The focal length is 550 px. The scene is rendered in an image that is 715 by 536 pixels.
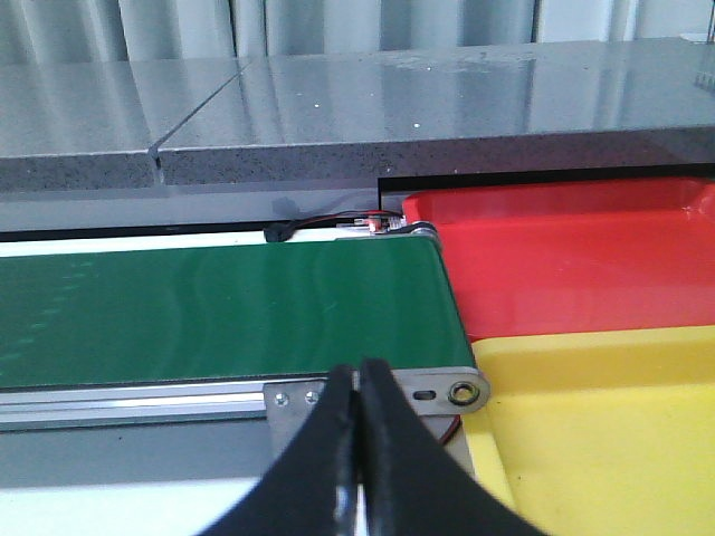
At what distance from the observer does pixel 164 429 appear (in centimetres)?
32.0

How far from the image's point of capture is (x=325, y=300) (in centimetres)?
34.2

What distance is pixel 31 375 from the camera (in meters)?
0.292

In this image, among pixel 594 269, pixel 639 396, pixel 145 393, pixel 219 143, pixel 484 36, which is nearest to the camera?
pixel 145 393

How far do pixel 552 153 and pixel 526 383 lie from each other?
276mm

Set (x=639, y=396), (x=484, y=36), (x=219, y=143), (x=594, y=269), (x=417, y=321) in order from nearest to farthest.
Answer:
(x=417, y=321) → (x=639, y=396) → (x=594, y=269) → (x=219, y=143) → (x=484, y=36)

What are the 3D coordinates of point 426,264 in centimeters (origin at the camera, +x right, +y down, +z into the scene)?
(4.9, 0.6, 37.4)

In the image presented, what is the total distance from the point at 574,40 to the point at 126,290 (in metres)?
1.036

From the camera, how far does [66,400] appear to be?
283 mm

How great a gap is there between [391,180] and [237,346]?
0.324 metres

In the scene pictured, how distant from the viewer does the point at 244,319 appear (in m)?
0.329

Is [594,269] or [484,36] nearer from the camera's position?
[594,269]

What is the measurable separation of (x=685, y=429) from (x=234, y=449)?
263mm

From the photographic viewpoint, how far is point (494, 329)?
0.421 meters

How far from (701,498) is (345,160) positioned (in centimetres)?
39.2

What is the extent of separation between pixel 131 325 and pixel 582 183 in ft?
1.502

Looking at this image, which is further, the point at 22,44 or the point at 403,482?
the point at 22,44

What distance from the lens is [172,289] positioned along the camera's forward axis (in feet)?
1.188

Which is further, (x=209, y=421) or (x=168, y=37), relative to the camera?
(x=168, y=37)

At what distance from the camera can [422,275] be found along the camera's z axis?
14.29 inches

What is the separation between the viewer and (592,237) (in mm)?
547

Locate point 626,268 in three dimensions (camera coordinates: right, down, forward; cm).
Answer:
(24.2, 1.2, 49.4)

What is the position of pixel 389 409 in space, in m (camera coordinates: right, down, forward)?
(0.006, 0.025, 0.091)
